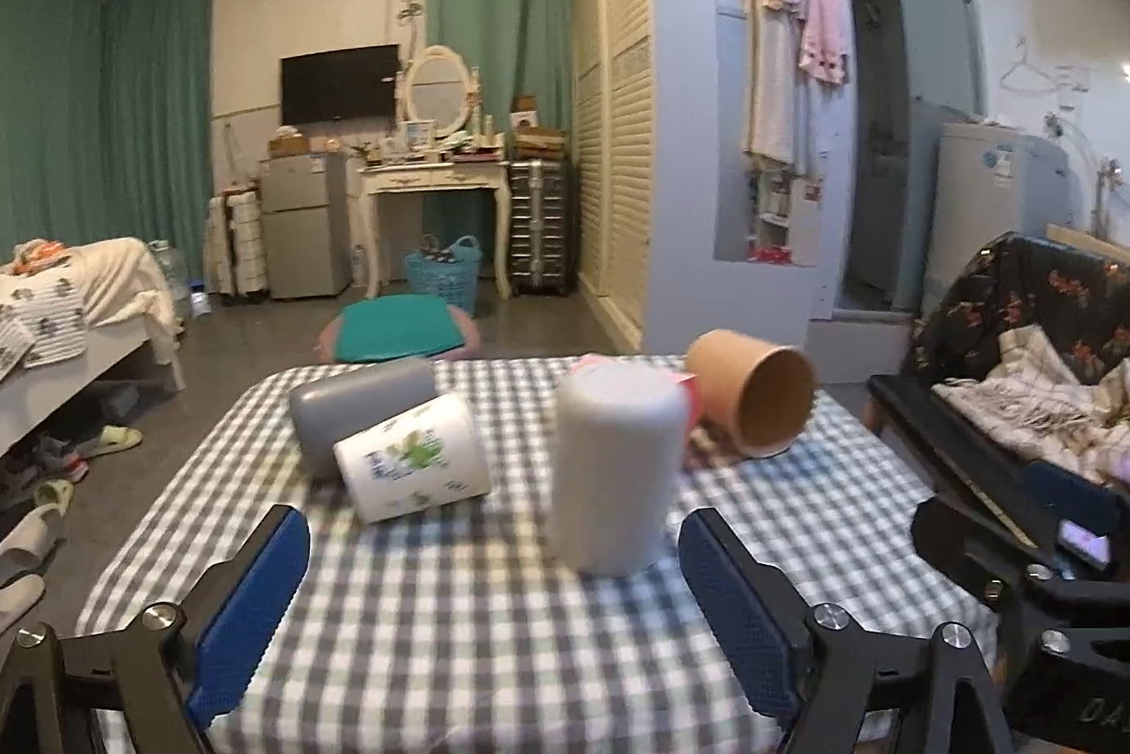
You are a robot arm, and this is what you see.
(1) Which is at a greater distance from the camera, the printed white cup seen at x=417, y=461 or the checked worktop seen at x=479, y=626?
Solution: the printed white cup
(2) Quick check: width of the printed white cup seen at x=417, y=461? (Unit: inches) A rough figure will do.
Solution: ~2 in
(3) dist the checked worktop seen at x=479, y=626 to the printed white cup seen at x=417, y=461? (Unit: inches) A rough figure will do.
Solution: ~4 in
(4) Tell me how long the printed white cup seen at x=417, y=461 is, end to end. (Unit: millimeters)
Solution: ~82 mm
